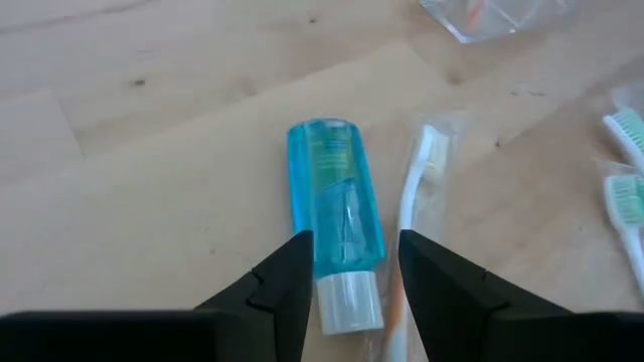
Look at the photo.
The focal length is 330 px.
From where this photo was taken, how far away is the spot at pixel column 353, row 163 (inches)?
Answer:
roughly 5.3 inches
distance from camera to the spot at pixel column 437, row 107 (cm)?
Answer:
roughly 19.1 centimeters
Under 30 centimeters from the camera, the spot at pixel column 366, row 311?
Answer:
yes
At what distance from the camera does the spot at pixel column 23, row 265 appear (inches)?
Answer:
roughly 4.4 inches
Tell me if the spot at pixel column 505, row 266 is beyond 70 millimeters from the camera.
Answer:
yes
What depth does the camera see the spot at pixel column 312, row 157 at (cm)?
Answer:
roughly 13.4 centimeters
